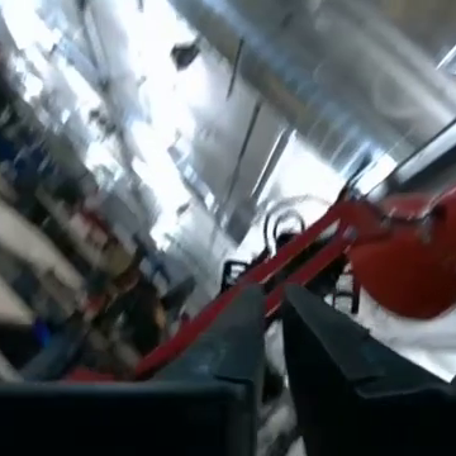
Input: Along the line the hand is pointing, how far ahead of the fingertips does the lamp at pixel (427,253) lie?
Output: 0.222 meters
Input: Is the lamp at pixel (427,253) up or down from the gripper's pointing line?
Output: down
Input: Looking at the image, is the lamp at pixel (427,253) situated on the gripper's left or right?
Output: right
